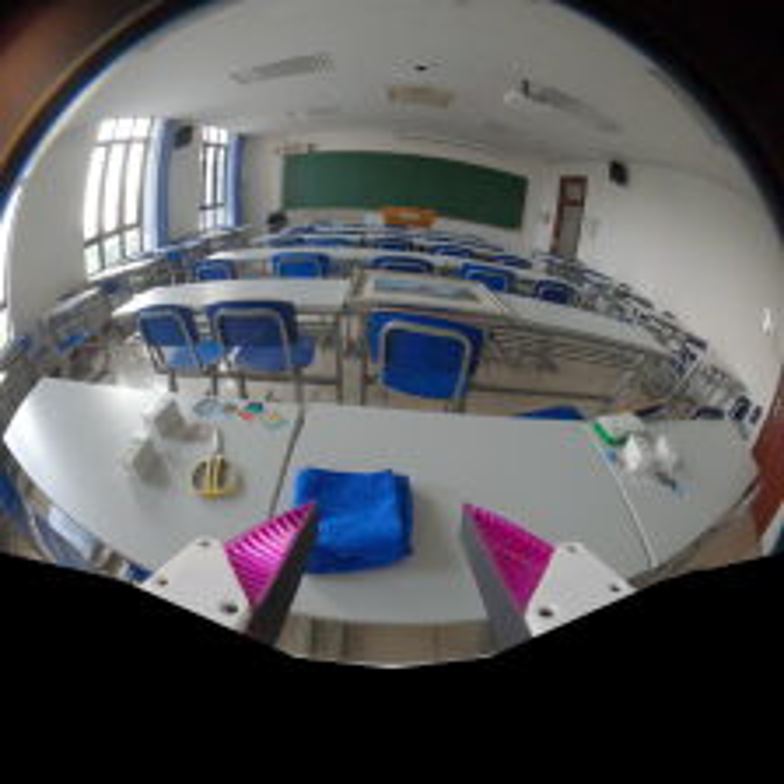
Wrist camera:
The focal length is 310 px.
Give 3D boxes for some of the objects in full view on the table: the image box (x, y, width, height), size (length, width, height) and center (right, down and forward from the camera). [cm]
blue folded towel: [294, 469, 119, 105]; [15.4, 14.1, 5.2]; [-4.8, 15.9, 36.7] cm

